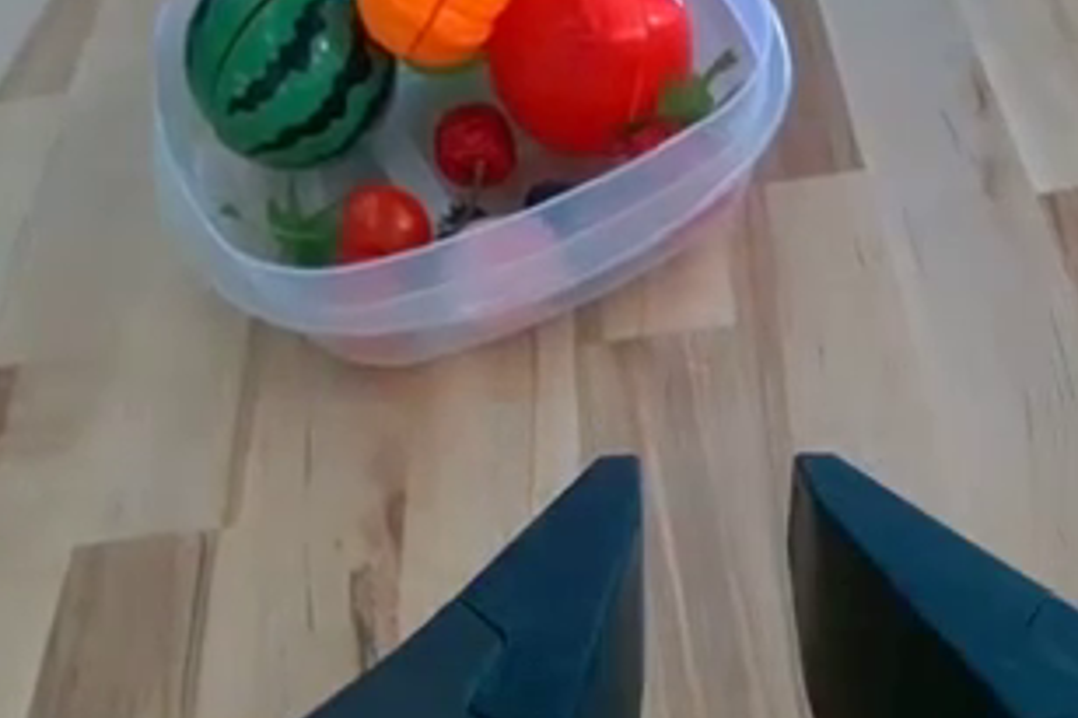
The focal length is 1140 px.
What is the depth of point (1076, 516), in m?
0.249
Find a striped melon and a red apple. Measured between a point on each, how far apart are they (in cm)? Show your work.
Striped melon: pixel (281, 54), depth ≈ 30.0 cm
Red apple: pixel (596, 40), depth ≈ 29.3 cm
Offset across the image ≈ 8.4 cm
Depth offset = 30.0 - 29.3 = 0.7 cm
Distance = sqrt(offset across the image^2 + depth offset^2) = sqrt(8.4^2 + 0.7^2) = 8.4 cm
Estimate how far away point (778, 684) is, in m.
0.234
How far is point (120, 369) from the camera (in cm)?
31.3
